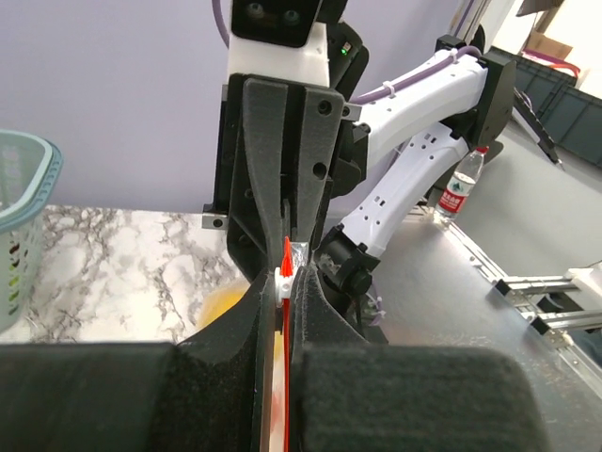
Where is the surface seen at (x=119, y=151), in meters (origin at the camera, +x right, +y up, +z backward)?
(-0.316, 0.136, -0.626)

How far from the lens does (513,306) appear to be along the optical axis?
798 millimetres

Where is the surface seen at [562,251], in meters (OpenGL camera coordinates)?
(1.459, -0.118, -2.067)

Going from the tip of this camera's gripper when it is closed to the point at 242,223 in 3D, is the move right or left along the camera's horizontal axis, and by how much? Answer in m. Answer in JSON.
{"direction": "left", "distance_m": 0.029}

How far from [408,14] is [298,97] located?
61.7 centimetres

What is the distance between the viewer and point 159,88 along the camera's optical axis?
1.934 ft

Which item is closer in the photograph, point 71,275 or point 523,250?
point 71,275

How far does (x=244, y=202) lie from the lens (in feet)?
0.697

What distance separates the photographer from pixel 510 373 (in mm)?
32

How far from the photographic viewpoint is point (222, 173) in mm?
220

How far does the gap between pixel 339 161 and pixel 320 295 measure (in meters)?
0.218

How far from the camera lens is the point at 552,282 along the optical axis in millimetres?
905

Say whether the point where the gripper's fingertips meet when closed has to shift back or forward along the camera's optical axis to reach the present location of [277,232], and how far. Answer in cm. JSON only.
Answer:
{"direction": "forward", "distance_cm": 2.8}

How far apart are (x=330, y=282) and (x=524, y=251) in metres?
2.139

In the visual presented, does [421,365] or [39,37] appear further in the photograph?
[39,37]

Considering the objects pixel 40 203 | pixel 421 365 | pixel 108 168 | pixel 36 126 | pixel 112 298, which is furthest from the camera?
pixel 108 168

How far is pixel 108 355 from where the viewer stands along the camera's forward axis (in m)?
0.032

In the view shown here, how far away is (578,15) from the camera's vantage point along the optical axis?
6.870 feet

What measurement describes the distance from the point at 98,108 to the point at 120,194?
6.26 inches

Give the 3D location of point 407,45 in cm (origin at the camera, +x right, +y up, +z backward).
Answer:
(20.0, 35.9, -71.1)

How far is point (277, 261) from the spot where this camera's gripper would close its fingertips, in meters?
0.025

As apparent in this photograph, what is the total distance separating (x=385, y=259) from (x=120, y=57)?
0.601 m

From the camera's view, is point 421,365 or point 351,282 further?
point 351,282

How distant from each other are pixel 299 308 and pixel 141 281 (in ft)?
1.645

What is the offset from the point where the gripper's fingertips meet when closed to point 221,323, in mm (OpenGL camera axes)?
(-13, -4, 60)

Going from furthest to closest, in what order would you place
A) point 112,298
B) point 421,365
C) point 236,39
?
point 112,298 → point 236,39 → point 421,365

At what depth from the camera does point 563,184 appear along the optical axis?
2.063 meters
